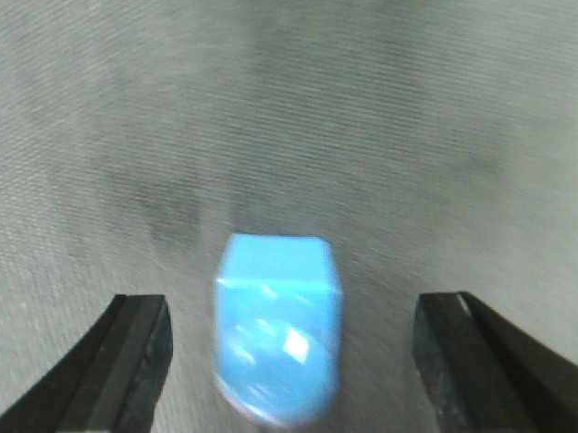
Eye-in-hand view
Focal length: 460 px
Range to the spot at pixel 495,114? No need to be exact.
Around 14 centimeters.

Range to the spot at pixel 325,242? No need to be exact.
Around 15 centimeters.

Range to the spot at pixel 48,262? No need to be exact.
Around 16 centimeters.

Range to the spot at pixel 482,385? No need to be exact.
Around 8 centimeters.

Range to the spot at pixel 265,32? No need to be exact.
Around 14 centimeters.

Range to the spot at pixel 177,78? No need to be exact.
Around 14 centimeters.

